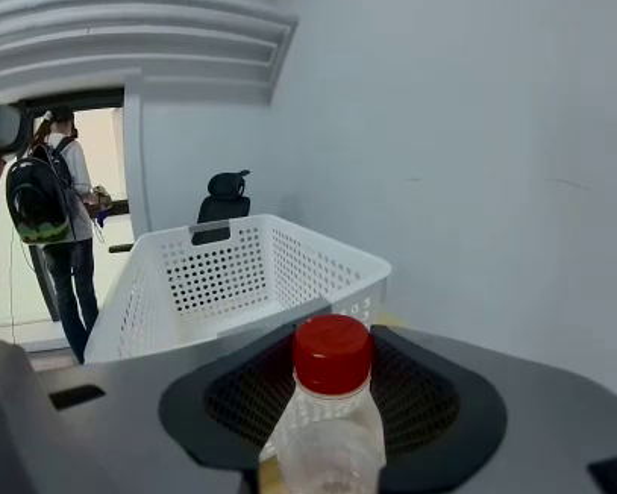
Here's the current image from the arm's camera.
**Where along the depth axis is the surface at [184, 211], counting from the camera? Roughly is fine. Say it as you would aloud.**
One hundred fifty-two centimetres

**Checking: how far is the surface at [473, 59] from my camera right now? Roughly is fine. Say it as you would aloud.**
Forty centimetres

**For this image, is the camera closer to the surface at [499, 228] or not, when compared with the surface at [411, 308]? (yes/no)**
Yes

**How far is the surface at [511, 56] from where the picture was taken? Roughly is fine. Say it as you would aloud.**
Thirty-two centimetres

**The surface at [190, 123] is how far from the camera? Roughly is fine. Say it as you would aloud.**
One hundred thirty-five centimetres

